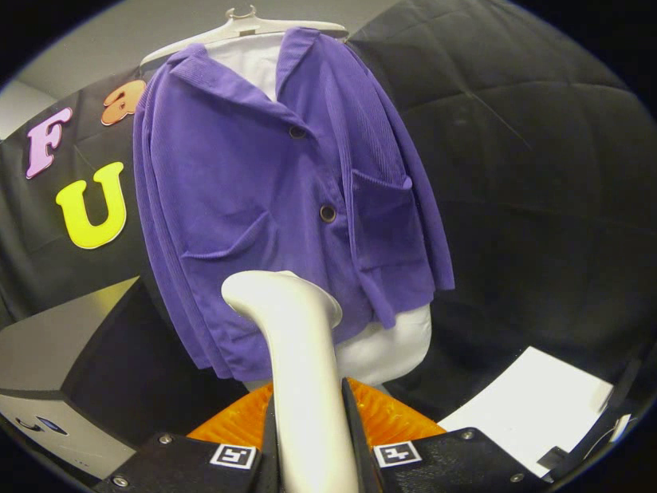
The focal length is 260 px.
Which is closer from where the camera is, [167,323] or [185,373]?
[185,373]

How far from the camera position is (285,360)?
113mm

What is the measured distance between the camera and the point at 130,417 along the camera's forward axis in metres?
0.152

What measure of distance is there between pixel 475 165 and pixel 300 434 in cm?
77.4

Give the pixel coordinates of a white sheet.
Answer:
[537, 412]

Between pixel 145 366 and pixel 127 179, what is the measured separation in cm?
80.8

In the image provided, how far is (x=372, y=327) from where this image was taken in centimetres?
35.6

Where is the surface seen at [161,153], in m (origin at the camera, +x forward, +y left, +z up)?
(0.265, 0.208, 0.143)

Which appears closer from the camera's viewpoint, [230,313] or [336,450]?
[336,450]

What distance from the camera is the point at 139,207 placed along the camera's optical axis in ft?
0.981

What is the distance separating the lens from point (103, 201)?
0.668 metres

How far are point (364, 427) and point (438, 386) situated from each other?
1178mm

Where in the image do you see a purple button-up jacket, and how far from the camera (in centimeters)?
(266, 204), 31.2 centimeters

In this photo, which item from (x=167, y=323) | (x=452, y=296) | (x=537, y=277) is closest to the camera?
(x=167, y=323)

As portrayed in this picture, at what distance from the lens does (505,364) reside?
2.069 ft

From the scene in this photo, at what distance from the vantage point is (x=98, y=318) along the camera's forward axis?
0.210 metres

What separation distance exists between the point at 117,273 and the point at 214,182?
0.772 m

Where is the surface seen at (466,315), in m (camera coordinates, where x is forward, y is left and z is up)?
(0.789, -0.486, -0.261)

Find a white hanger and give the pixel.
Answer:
(242, 27)

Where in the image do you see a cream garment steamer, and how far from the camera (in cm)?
[294,356], 11.4 cm

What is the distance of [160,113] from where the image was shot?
0.256 metres
